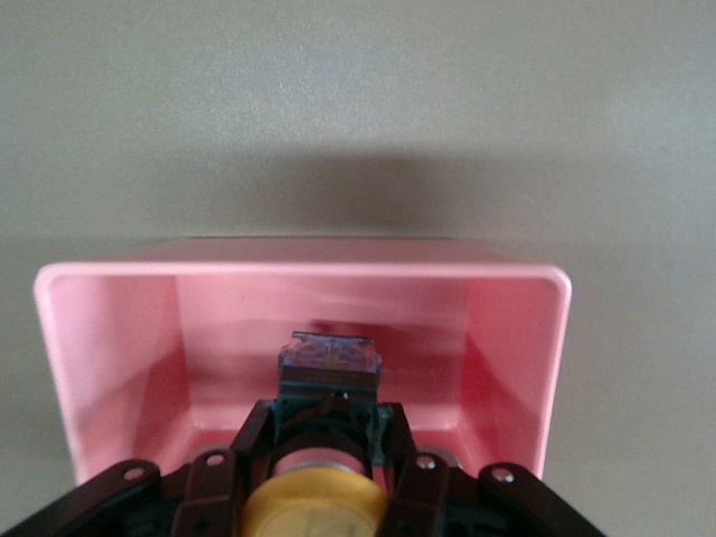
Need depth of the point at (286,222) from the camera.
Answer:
Roughly 18.4 cm from the viewpoint.
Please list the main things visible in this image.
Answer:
Pink container, black gripper, yellow round object, grey surface
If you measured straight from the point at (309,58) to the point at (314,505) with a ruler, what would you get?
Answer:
Somewhere around 15.4 cm.
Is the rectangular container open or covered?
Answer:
The container is open, with no lid on it.
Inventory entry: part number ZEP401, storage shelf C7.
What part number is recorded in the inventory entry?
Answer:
ZEP401
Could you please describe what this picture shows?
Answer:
A black robotic gripper with a yellow round part at the bottom edge is positioned at a pink, open rectangular container against a plain grey surface.
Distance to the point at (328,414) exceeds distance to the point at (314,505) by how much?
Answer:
About 2.8 cm further away.
